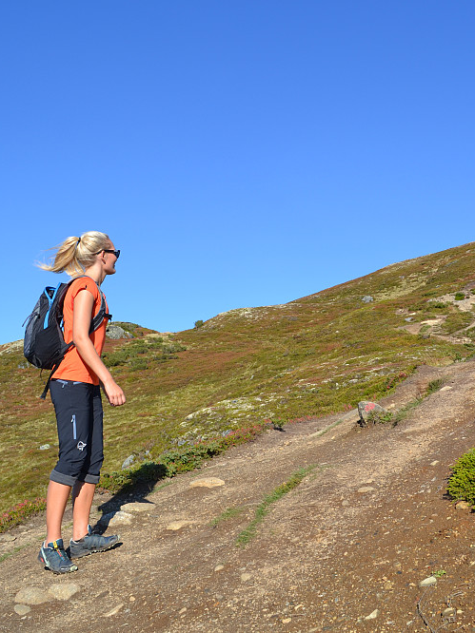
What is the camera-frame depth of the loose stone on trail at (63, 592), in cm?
648.2
